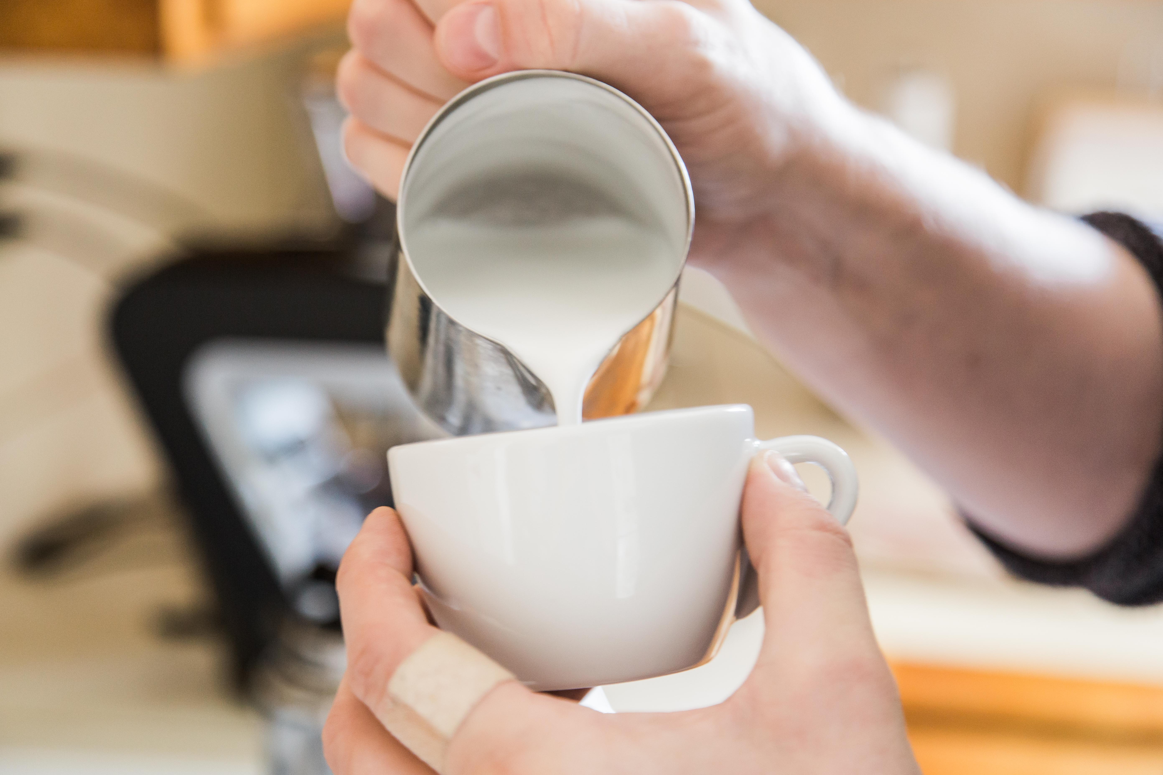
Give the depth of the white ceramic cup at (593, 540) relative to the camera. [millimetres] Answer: About 328 millimetres.
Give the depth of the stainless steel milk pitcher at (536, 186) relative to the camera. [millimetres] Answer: About 417 millimetres.
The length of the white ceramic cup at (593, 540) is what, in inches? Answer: About 4.1 inches.
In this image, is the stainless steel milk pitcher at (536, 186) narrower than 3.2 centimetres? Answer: No.
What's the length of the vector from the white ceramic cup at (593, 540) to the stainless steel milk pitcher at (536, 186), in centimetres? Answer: About 13.1 centimetres.
